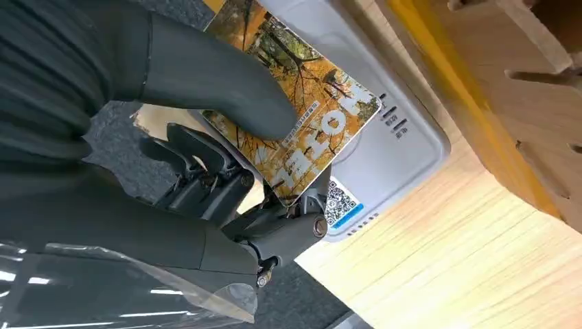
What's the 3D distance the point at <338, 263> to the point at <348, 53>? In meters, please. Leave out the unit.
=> 0.128
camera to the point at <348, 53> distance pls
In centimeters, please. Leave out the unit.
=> 13.1
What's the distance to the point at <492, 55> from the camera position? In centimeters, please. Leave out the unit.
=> 7.2
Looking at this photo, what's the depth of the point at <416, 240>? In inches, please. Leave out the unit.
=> 7.2
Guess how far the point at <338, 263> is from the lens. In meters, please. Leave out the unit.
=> 0.192
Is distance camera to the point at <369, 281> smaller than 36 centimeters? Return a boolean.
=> True
